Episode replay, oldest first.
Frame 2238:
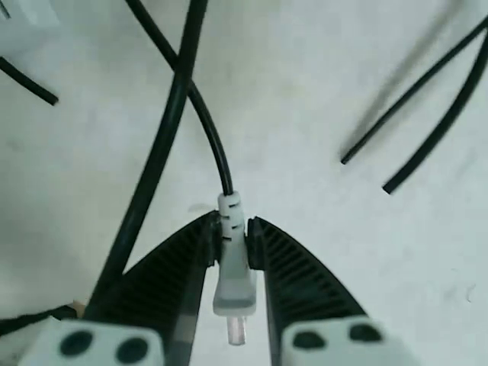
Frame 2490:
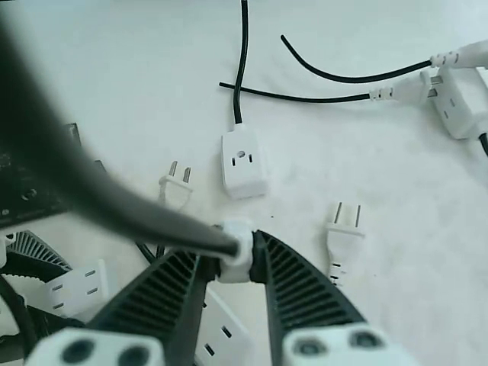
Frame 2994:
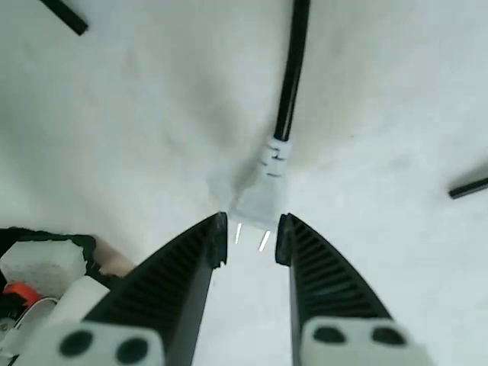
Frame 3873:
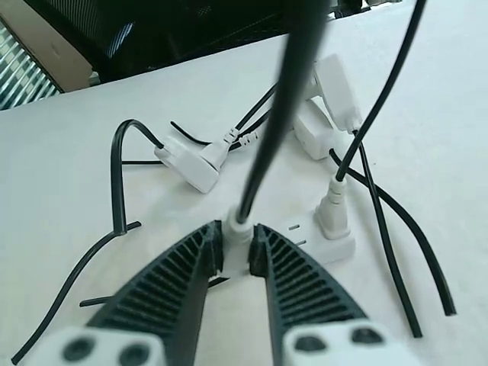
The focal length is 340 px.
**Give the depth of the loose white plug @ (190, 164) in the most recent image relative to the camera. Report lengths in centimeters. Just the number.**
25.9

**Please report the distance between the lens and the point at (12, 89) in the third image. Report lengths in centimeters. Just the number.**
14.3

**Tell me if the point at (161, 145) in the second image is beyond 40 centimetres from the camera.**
no

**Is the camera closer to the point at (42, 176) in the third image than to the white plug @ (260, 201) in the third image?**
no

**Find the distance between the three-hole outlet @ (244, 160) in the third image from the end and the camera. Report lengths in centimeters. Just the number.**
23.3

